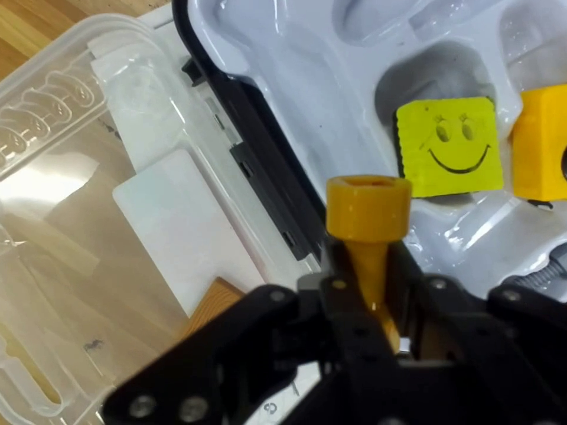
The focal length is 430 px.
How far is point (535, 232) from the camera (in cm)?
25.7
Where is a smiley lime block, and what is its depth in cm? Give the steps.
Position in the image: (445, 127)
Endpoints: (401, 151), (497, 141)
Size in pixels = √((497 - 401)² + (151 - 141)²) = 97 px
Real size ≈ 5.1 cm
Distance = focal length · real size / size in pixels = 430 · 5.1 / 97 = 22.6 cm
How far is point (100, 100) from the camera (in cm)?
30.3
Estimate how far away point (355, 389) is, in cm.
7.7
